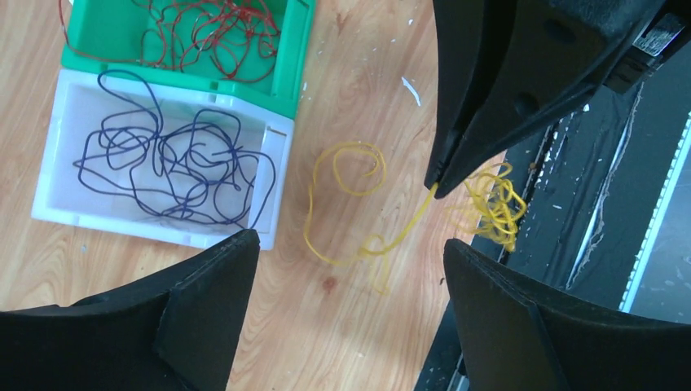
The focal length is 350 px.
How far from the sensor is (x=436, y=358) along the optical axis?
0.348m

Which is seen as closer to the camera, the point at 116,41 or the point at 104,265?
the point at 116,41

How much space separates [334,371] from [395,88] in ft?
0.940

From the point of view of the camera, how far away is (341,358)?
343mm

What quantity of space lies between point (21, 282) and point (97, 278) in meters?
0.075

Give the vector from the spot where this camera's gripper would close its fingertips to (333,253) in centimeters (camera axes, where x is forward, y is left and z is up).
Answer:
(19.7, 1.7, -3.5)

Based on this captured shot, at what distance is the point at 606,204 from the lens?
1.129 ft

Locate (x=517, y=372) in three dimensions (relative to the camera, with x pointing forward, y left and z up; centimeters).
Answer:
(8.3, -3.9, -4.1)

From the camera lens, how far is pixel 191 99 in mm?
272

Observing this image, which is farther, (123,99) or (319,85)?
(319,85)

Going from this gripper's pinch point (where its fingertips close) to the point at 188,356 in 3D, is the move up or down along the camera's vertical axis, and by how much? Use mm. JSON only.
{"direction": "down", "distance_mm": 22}

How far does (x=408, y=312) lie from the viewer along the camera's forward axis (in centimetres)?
34.4

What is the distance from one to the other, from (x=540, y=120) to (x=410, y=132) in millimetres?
224

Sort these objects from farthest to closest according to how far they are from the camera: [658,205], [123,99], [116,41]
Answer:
[658,205] → [116,41] → [123,99]

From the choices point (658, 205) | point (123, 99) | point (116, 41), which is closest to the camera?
point (123, 99)

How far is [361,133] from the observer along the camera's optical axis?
0.351 meters

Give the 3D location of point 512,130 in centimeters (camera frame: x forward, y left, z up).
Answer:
(11.6, -5.3, 2.3)

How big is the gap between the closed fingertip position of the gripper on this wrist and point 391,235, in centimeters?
20.3

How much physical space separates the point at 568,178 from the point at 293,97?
27.9 cm

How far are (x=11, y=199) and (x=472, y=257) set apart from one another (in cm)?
44.6

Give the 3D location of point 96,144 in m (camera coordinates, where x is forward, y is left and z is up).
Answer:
(0.295, 0.216, 0.046)

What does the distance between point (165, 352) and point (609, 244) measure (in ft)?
1.297

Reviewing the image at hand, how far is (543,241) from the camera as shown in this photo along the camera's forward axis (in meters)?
0.346

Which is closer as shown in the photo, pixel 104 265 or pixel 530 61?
pixel 530 61

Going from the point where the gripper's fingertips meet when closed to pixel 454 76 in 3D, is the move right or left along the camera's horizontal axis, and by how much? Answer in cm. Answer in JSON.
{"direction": "right", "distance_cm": 3.5}

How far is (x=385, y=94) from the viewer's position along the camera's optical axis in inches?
13.85

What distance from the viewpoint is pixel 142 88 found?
0.272 m
